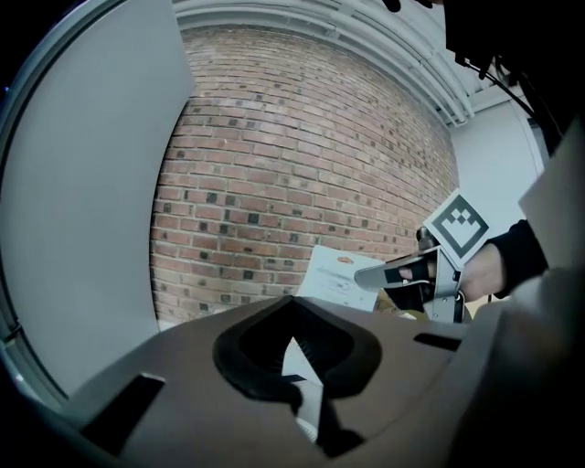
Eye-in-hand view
the surface at (356, 203) behind the surface at (212, 268) (depth): 127 millimetres.
the surface at (344, 193) depth value: 620 millimetres.
the surface at (195, 231) z-depth: 490 millimetres.
3D distance between the surface at (356, 203) and the surface at (169, 209): 848 millimetres.
range to the surface at (169, 209): 456 millimetres.
the surface at (220, 145) ↔ the surface at (195, 231) distance: 371 millimetres.
the surface at (220, 145) camera range: 485 millimetres.
